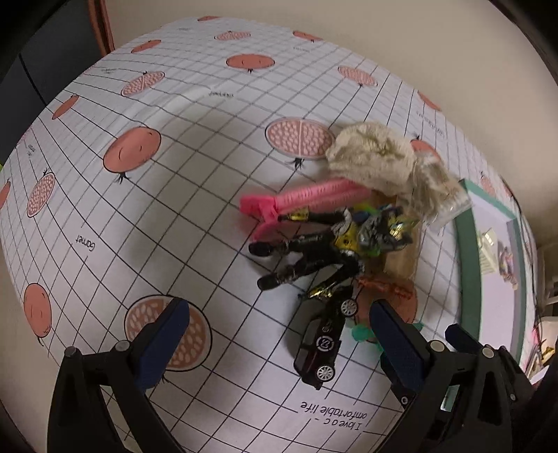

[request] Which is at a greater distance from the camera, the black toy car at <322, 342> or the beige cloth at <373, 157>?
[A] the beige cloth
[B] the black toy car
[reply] A
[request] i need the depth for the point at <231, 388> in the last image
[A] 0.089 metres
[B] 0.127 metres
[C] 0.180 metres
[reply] B
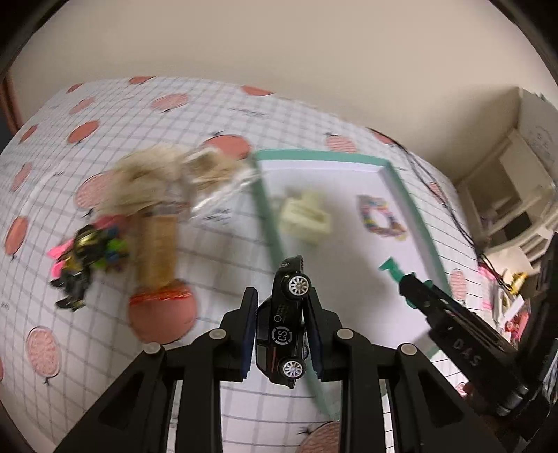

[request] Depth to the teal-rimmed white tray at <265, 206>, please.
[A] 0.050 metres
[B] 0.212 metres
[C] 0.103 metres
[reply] B
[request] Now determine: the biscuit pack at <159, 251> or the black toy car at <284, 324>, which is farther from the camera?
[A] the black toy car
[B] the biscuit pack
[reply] B
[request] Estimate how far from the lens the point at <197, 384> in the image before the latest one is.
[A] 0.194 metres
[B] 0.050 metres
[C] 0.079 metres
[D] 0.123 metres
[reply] D
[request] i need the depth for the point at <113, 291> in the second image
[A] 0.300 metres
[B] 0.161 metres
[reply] B
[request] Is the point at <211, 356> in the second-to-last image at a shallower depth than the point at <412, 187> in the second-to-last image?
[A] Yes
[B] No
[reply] A
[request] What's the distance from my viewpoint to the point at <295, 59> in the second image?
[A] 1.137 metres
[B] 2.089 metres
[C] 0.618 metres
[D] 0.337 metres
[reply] D
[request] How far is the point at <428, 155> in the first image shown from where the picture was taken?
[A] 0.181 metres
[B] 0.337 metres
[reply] A
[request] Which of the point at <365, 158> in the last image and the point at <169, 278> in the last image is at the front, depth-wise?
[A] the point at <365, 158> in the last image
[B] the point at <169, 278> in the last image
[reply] B
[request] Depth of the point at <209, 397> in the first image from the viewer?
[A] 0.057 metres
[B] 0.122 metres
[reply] B
